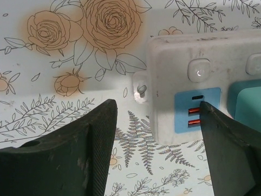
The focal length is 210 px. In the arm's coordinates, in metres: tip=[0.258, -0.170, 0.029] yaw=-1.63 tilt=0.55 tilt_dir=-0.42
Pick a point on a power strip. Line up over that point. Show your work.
Power strip: pixel (239, 51)
Where the gripper would land: (157, 104)
Offset right in the image: about 0.053 m
Offset up in the image: about 0.037 m
Image right, in the arm's axes = (cos(yaw), sin(yaw)) = (cos(-1.63), sin(-1.63)) = (-0.059, -0.998)
Image up, in the arm's axes = (-sin(yaw), cos(yaw)) = (0.998, -0.059)
Move = offset right * image right + offset up * image up = 0.053 * (-0.059, -0.998) + 0.037 * (0.998, -0.059) = (0.034, -0.055) m
New position = tip + move = (0.258, -0.170) + (0.034, -0.055) = (0.292, -0.225) m
Distance to move = sqrt(0.034^2 + (-0.055)^2) = 0.065 m
Lined up before moving (within 0.02 m)? 0.065 >= 0.02, so no
